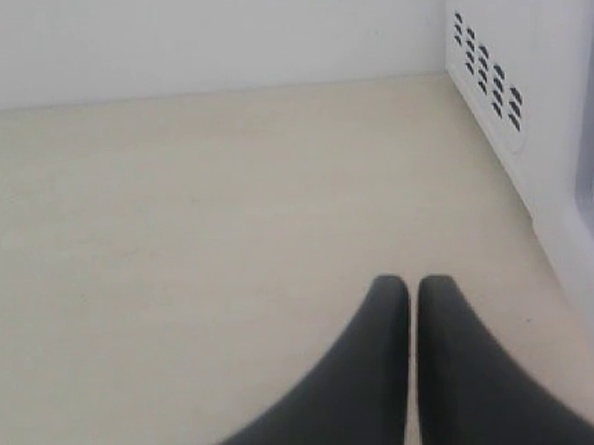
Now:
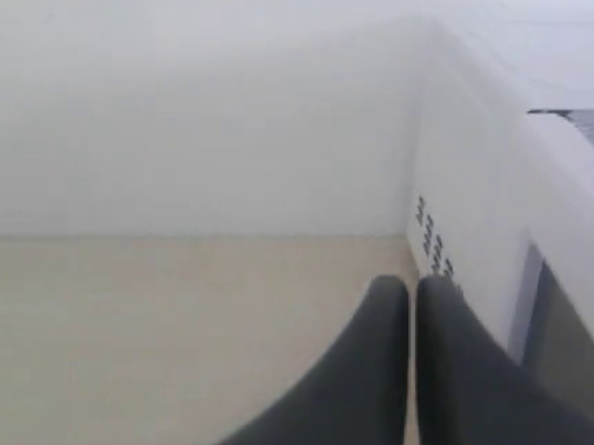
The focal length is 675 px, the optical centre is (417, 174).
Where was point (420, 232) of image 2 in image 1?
[461, 54]
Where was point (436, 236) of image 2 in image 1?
[480, 47]
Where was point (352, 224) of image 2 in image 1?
[385, 63]
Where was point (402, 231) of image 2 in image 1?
[441, 65]
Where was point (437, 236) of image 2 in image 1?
[481, 46]
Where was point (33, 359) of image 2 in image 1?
[53, 219]
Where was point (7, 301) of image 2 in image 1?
[21, 170]
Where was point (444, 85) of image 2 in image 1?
out of view
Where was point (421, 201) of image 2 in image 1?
[458, 17]
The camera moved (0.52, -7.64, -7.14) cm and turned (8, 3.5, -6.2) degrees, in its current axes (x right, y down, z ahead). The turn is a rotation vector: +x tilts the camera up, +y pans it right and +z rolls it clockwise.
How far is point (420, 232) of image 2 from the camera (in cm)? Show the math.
Same point in image 1: (461, 54)
Lens distortion: small
Without the rotation = (461, 54) rotated by (-8, -3.5, 6.2) degrees = (427, 153)
Disparity in y = 153 - 232 = -79 px
Pixels from centre = 153 - 174 = -21 px
Depth = (focal length * move down - pixels from centre * move ahead) / disparity = (675 * (-7.64) - (-21) * (-7.14)) / (-79) = (-5157 - 149.94) / (-79) = -5306.94 / (-79) = 67.2 cm
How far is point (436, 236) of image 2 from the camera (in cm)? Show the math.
Same point in image 1: (480, 47)
Lens distortion: small
Without the rotation = (480, 47) rotated by (-8, -3.5, 6.2) degrees = (446, 148)
Disparity in y = 148 - 236 = -88 px
Pixels from centre = 148 - 174 = -26 px
Depth = (focal length * move down - pixels from centre * move ahead) / disparity = (675 * (-7.64) - (-26) * (-7.14)) / (-88) = (-5157 - 185.64) / (-88) = -5342.64 / (-88) = 60.7 cm
